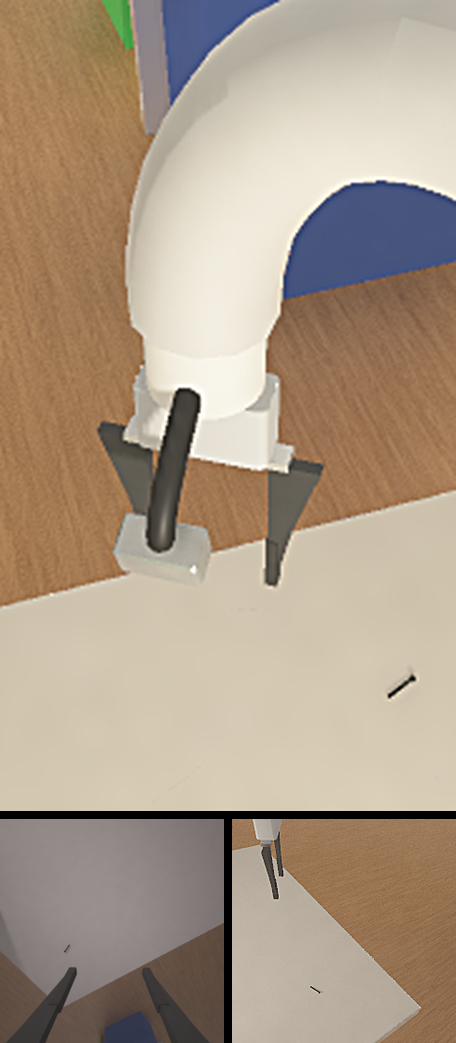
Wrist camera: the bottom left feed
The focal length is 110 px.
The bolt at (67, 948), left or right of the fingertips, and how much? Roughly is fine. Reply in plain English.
Roughly 12 centimeters to the left.
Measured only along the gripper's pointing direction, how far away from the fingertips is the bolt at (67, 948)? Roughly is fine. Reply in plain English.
Around 18 centimeters forward.
